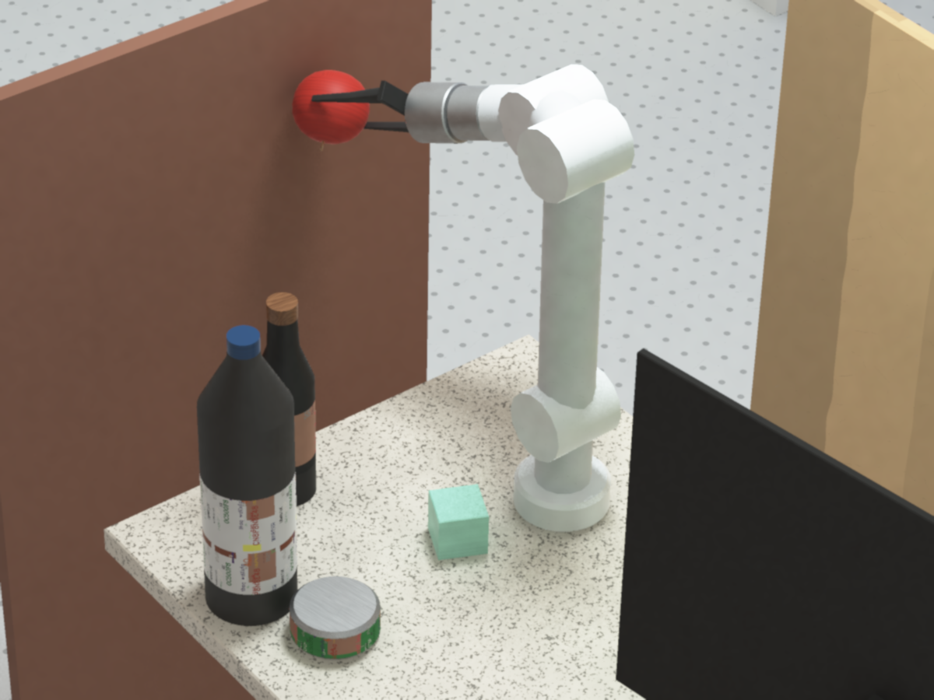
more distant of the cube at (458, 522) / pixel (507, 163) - Pixel (507, 163)
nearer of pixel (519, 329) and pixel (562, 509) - Pixel (562, 509)
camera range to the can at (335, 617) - 2.9 meters
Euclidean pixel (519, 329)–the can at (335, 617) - 1.7 meters
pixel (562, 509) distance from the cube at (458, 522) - 0.1 meters
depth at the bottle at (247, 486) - 2.8 meters
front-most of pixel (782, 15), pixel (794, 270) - Pixel (794, 270)
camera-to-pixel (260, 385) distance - 2.8 meters
